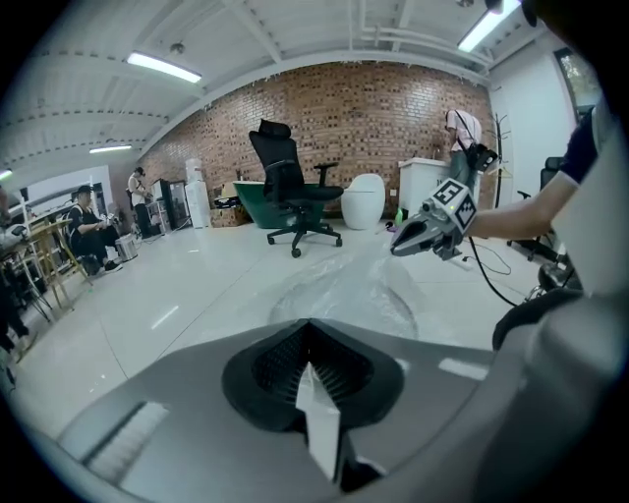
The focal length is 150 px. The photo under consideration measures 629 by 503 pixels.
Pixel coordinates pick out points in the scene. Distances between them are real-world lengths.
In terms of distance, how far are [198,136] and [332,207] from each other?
3.038 meters

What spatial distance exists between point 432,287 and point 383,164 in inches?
71.85

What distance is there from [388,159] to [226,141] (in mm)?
2641

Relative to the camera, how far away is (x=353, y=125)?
163.5cm

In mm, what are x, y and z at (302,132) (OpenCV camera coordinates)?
(-115, -1688, 1812)

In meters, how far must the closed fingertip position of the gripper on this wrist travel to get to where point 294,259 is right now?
0.909

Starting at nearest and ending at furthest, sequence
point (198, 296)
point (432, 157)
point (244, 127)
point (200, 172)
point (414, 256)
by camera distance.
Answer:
point (198, 296) < point (414, 256) < point (432, 157) < point (244, 127) < point (200, 172)

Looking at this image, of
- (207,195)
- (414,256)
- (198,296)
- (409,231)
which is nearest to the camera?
(409,231)

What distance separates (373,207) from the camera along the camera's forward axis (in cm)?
147.5

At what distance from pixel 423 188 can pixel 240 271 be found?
1.994m

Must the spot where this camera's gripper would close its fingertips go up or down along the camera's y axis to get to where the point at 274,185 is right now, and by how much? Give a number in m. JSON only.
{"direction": "up", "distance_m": 0.483}

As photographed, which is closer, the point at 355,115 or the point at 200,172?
the point at 355,115

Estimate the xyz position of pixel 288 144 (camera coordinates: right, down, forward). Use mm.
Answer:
(-210, -1009, 1255)

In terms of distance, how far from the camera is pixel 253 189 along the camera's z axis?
63.19 inches

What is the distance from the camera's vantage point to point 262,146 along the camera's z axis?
106.1 centimetres

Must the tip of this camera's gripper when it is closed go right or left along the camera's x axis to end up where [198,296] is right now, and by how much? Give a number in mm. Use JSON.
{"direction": "left", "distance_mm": 604}

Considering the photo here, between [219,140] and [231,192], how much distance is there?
45.57 inches

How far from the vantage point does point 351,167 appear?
6.168 feet

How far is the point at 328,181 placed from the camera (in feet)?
6.640

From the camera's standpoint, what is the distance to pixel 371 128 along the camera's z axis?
1.600m

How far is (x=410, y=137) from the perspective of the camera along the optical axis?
1.516 metres

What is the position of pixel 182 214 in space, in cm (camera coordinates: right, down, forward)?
(-272.1, -74.2, 255.2)

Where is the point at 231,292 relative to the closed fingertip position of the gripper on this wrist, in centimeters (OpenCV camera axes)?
(-41.3, 16.8, 58.9)

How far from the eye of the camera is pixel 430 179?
132.9cm

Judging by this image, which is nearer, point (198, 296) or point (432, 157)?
point (198, 296)

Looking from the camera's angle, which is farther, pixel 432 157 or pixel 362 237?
pixel 432 157

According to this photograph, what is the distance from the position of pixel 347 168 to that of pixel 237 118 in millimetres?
2048
